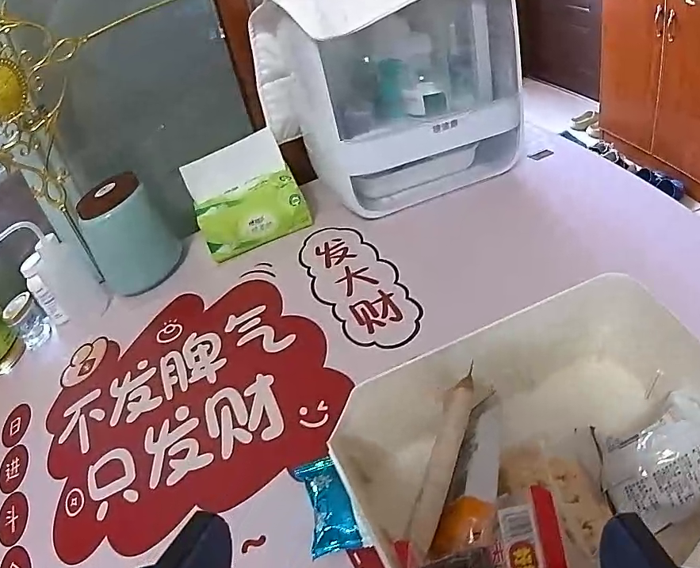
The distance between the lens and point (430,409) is 32.5 cm.
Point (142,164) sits 63.8 cm from the camera.
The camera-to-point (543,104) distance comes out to 262.1 cm.
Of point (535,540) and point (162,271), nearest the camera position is point (535,540).
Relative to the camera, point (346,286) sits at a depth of 50.8 cm.
